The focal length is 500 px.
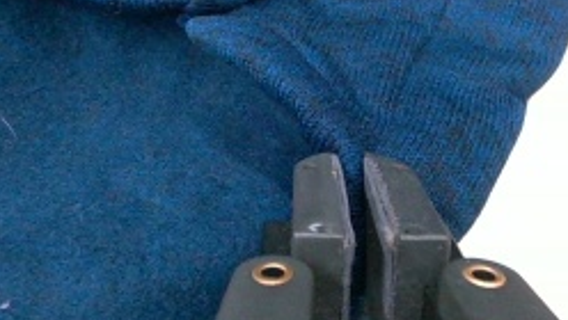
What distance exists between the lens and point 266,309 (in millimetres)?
63

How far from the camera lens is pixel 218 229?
0.346 feet

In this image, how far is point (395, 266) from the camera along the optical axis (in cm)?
7.5

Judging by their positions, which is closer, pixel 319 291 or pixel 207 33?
pixel 319 291

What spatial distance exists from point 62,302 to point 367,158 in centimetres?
6.7

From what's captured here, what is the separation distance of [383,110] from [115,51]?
0.272 ft

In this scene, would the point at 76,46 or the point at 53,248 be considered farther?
the point at 76,46

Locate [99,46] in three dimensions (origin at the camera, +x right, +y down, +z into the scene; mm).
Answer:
(-56, -34, 151)

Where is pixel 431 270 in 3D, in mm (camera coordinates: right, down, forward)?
(22, 17, 74)

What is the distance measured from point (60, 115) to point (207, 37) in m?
0.04

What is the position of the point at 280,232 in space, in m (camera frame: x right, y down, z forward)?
(0.000, 0.013, 0.086)

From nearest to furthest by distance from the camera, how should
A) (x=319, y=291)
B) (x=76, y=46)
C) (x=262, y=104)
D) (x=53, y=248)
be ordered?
(x=319, y=291)
(x=53, y=248)
(x=262, y=104)
(x=76, y=46)

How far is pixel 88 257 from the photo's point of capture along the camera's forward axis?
4.02 inches

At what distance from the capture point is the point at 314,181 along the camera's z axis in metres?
0.09

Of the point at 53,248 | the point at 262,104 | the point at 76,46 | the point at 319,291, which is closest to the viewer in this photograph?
the point at 319,291

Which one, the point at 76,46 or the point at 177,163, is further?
the point at 76,46

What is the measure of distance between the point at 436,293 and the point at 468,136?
5.7 cm

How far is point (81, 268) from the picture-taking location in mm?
101

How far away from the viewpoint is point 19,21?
14.7cm

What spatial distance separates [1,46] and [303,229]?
0.11 m

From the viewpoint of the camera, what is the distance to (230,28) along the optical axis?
0.445 feet

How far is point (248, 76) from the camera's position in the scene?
0.432ft

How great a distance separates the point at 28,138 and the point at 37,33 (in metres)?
0.04
